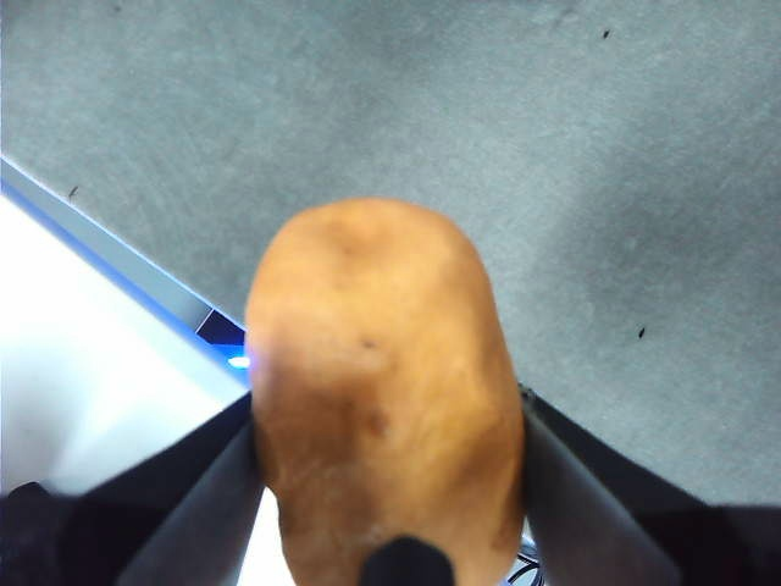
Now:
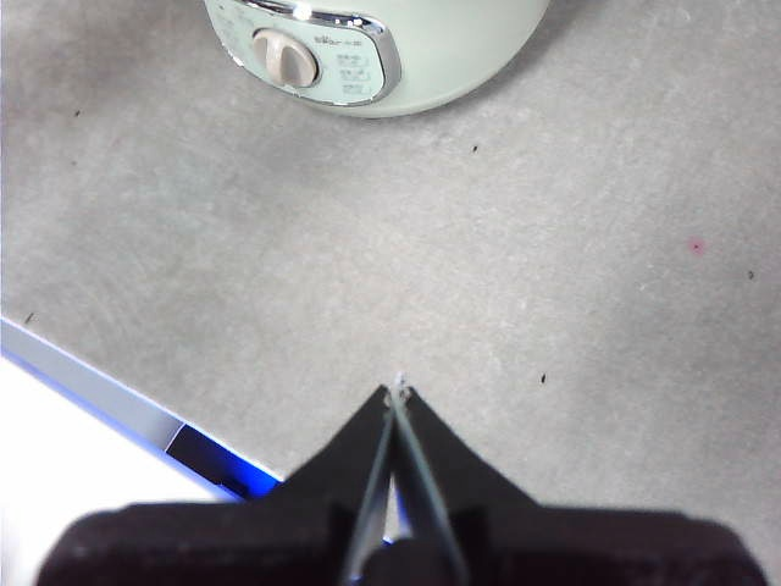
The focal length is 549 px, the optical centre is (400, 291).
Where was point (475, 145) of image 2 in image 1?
[606, 30]
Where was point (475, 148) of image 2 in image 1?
[606, 33]
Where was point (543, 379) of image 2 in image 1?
[641, 333]
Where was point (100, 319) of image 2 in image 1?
[149, 202]
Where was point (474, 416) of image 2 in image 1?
[552, 364]
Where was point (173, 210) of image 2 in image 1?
[231, 80]
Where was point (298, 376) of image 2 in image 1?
hidden
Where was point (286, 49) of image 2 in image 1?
out of view
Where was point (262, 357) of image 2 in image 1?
hidden
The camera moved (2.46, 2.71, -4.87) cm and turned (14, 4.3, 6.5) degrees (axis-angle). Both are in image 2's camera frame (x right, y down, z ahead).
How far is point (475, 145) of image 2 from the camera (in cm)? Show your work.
Same point in image 1: (606, 30)
Lens distortion: small
Without the rotation = (606, 30) rotated by (-14, -4.3, -6.5) degrees = (525, 167)
Shift in x = 525 - 475 = 50 px
Pixels from centre = 525 - 400 = 125 px
Depth = (focal length × move right - pixels from centre × move ahead) / shift = (549 × 2.46 - 125 × (-4.87)) / 50 = (1350.54 - (-608.75)) / 50 = 1959.29 / 50 = 39.2 cm
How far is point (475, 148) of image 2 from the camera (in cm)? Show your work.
Same point in image 1: (606, 33)
Lens distortion: small
Without the rotation = (606, 33) rotated by (-14, -4.3, -6.5) degrees = (526, 169)
Shift in x = 526 - 475 = 51 px
Pixels from centre = 526 - 400 = 126 px
Depth = (focal length × move right - pixels from centre × move ahead) / shift = (549 × 2.46 - 126 × (-4.87)) / 51 = (1350.54 - (-613.62)) / 51 = 1964.16 / 51 = 38.5 cm
